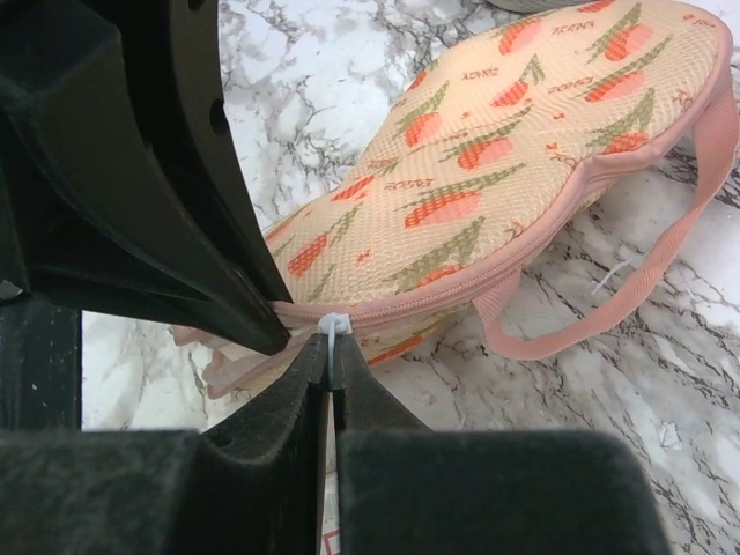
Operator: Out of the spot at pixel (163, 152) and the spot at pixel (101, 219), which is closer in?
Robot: the spot at pixel (101, 219)
